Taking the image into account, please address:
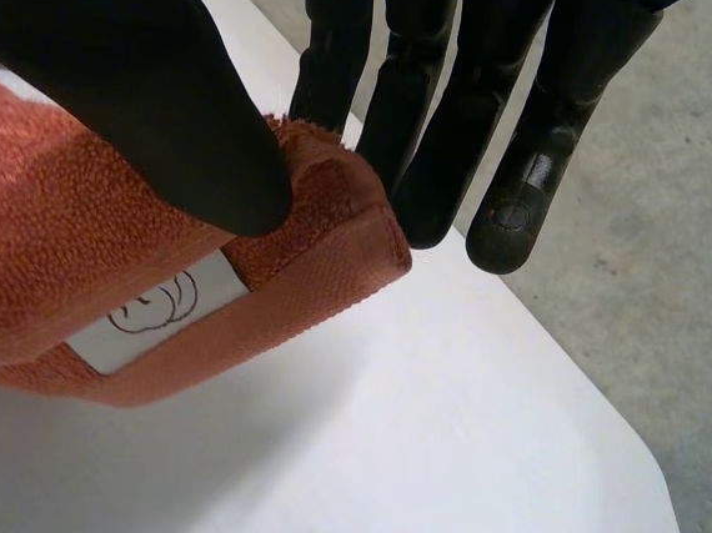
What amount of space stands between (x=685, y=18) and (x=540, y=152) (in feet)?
1.844

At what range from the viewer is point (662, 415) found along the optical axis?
626 mm

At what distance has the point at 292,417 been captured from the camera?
22.7 cm

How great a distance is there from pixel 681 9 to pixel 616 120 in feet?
0.410

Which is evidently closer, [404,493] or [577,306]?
[404,493]

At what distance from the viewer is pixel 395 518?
0.760ft

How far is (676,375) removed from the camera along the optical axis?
610 mm

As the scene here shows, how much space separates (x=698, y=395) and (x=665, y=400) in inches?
1.44

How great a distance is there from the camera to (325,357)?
27.2cm

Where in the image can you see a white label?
(159, 307)

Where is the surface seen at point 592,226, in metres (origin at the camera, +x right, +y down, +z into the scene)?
(0.292, -0.050, 0.610)

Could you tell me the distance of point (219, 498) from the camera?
177 millimetres

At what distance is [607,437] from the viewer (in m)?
0.534

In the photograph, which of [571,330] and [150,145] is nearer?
[150,145]

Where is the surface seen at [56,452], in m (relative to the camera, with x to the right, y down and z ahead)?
(-0.091, 0.057, 0.148)

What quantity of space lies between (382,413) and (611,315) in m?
0.465

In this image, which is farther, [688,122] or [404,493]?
[688,122]

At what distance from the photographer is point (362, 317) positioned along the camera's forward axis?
329 mm
